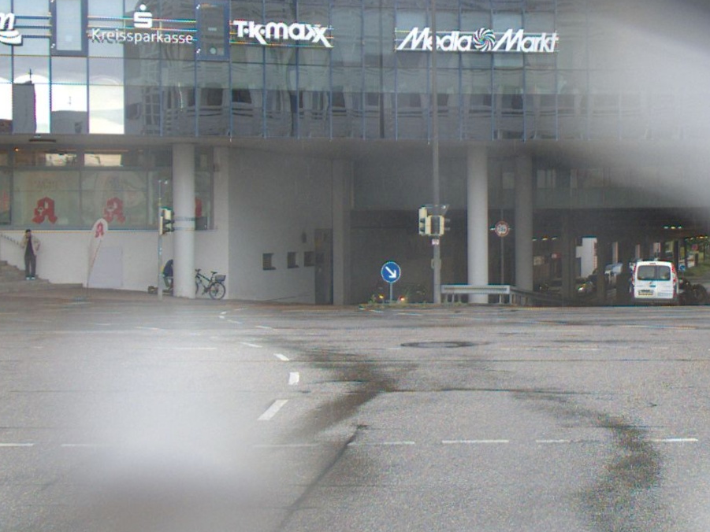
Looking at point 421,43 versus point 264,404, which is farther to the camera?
point 421,43

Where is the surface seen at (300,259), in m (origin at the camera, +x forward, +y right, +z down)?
(56.63, -2.38, -0.29)

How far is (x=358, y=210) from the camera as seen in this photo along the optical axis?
210ft

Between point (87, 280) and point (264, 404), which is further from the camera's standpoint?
point (87, 280)

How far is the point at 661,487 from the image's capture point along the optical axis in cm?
764

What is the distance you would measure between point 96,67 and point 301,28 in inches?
282

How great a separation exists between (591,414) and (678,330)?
38.0ft

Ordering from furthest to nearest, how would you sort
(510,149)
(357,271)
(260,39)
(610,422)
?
1. (357,271)
2. (510,149)
3. (260,39)
4. (610,422)

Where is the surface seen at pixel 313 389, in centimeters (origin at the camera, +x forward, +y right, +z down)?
(1316, -42, 121)

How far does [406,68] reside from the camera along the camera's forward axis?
46289mm

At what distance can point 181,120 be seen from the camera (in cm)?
4442

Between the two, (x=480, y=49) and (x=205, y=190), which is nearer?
(x=480, y=49)

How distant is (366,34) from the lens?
46.1 m

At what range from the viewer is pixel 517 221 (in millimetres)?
57162

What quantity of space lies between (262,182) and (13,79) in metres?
12.5

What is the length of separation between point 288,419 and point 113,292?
36538 millimetres

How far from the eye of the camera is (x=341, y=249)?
60082 mm

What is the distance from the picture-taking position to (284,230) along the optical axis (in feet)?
181

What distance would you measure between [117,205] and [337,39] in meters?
10.5

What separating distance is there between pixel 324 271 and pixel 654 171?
15.7 m

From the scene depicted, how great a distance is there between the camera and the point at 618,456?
8.60 metres

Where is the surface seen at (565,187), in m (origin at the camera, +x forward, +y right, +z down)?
(57.21, 9.57, -3.39)

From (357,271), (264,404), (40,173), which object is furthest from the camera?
(357,271)
